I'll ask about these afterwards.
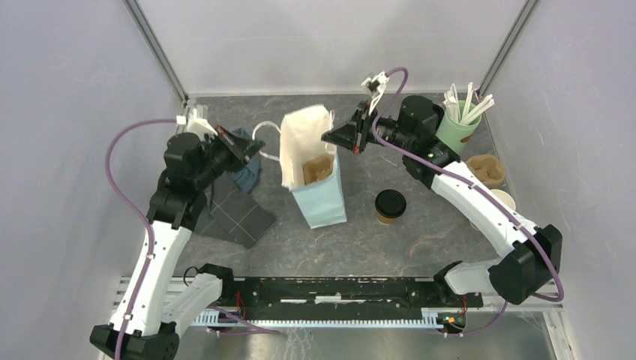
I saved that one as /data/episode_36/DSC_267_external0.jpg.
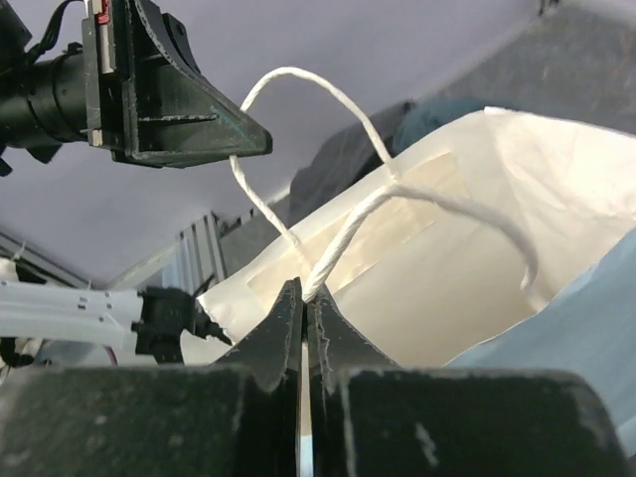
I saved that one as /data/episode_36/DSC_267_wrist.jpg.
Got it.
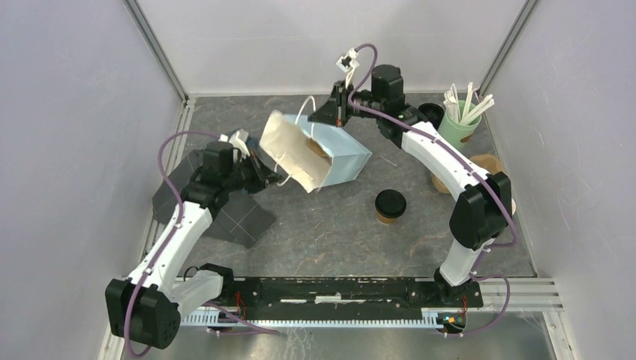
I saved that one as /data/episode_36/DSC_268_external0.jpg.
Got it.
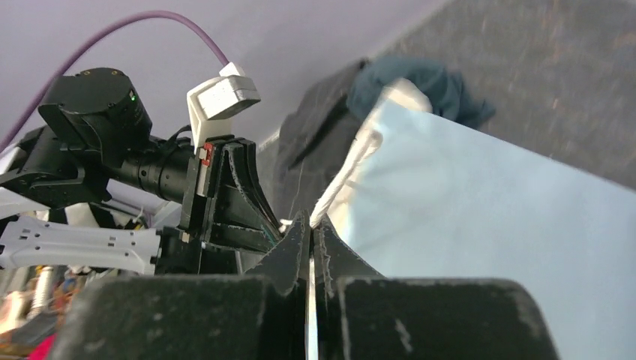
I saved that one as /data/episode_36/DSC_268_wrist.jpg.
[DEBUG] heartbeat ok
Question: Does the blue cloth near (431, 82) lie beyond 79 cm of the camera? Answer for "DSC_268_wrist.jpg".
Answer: No

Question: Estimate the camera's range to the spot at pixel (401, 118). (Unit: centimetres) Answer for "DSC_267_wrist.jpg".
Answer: 59.8 cm from the camera.

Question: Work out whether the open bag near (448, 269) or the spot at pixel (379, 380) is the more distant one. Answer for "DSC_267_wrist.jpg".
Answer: My answer is the open bag near (448, 269).

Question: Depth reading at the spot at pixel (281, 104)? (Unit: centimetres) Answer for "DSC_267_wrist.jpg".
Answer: 73.6 cm.

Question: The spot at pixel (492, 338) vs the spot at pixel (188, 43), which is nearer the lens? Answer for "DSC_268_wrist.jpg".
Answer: the spot at pixel (492, 338)

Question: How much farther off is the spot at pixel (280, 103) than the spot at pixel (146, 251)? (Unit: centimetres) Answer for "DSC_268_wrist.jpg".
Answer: Around 25.5 cm, I think.

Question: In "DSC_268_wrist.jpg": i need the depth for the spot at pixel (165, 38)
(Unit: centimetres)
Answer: The camera is 59.0 cm from the spot at pixel (165, 38).

